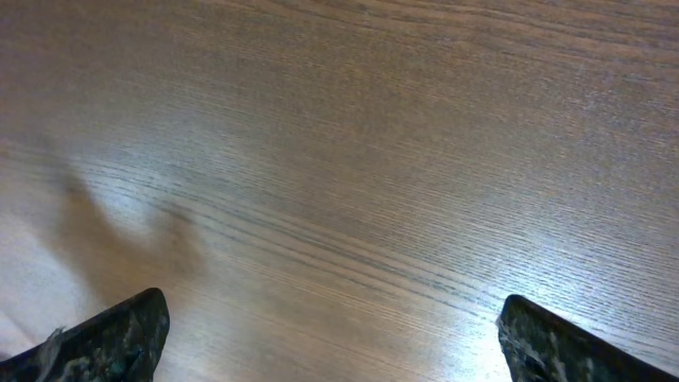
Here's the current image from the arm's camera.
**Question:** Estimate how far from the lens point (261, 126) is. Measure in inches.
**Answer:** 9.2

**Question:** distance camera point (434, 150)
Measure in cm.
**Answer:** 20.8

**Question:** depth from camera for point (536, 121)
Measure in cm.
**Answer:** 18.8

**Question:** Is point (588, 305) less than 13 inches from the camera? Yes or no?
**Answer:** yes

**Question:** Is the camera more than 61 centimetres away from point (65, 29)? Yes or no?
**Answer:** no

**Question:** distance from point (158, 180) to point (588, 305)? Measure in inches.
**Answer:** 12.5

